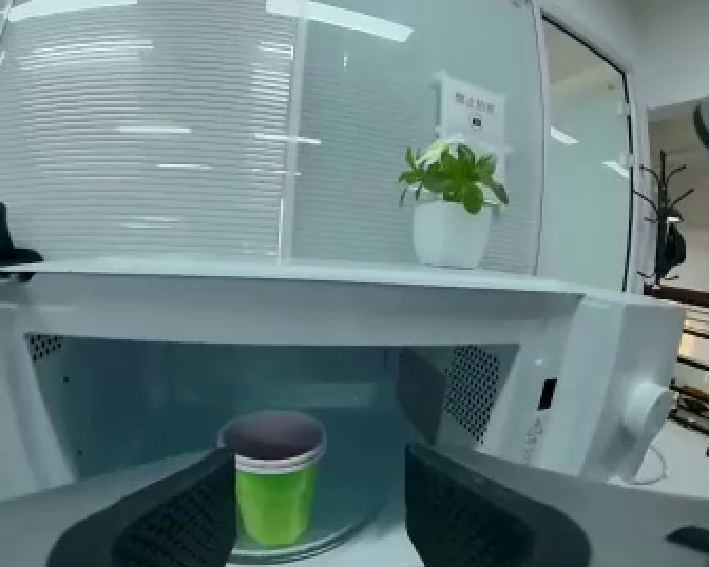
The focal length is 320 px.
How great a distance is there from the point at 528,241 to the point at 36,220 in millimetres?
1914

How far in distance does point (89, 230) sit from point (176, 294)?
101.9 cm

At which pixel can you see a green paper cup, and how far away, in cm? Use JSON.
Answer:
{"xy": [275, 479], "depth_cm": 18.2}

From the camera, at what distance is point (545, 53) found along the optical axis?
1305 millimetres

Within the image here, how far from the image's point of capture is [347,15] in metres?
0.99

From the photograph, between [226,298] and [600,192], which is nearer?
[226,298]

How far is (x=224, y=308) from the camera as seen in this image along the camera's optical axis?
0.14 meters

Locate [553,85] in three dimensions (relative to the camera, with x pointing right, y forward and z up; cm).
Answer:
(104.4, 138.8, 102.8)

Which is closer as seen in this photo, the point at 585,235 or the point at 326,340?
the point at 326,340

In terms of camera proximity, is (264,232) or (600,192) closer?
(264,232)

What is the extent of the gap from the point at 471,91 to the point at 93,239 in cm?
150.2

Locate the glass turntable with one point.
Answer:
(355, 546)

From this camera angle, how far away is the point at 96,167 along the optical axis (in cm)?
79.3

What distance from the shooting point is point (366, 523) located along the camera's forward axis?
227 millimetres

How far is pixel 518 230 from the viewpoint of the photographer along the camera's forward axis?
1.34 metres

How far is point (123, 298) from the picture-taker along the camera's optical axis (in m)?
0.13

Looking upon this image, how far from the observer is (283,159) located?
98.8 centimetres

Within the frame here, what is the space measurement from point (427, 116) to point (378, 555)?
50.65 inches

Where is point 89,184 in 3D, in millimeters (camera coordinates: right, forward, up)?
(-823, 792, 325)
